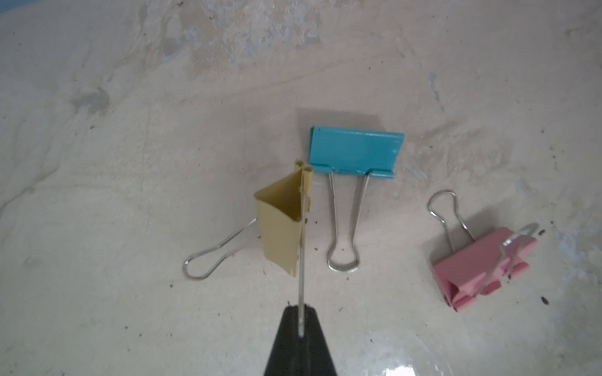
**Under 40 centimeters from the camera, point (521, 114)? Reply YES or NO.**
YES.

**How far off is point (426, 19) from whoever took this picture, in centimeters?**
15.8 centimeters.

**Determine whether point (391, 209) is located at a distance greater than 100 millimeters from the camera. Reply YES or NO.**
YES.

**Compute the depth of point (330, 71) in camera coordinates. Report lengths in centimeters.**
15.2 centimeters.

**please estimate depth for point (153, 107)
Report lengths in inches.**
5.7 inches.

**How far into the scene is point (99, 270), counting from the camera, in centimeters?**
13.8 centimeters.

